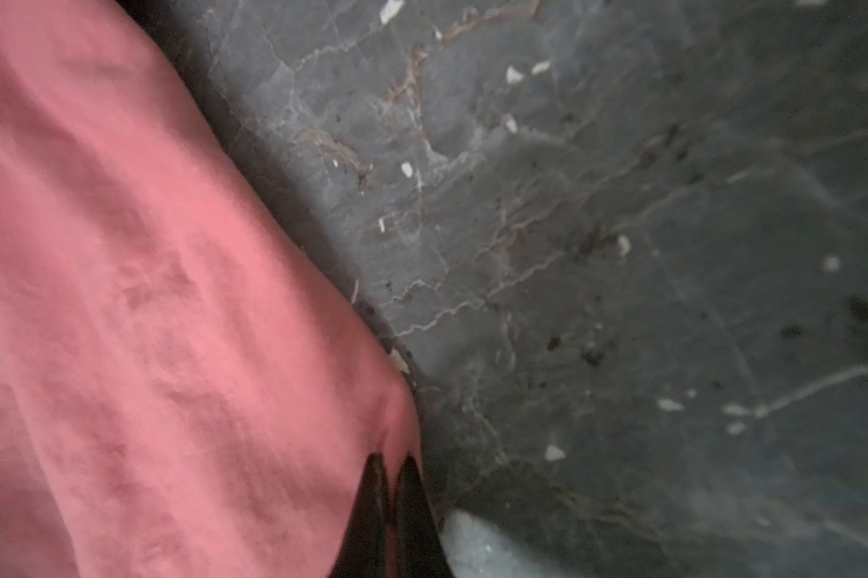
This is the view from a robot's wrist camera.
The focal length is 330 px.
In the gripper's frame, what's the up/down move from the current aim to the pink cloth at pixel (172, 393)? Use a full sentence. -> In the tool frame, the up-or-down offset from the tool line to the pink cloth is 5 mm up.
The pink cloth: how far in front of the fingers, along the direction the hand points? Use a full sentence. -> The fingertips would draw level with the pink cloth after a forward move of 24 mm.
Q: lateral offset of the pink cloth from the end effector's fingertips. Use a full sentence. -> The left-right offset of the pink cloth with respect to the end effector is 74 mm left.
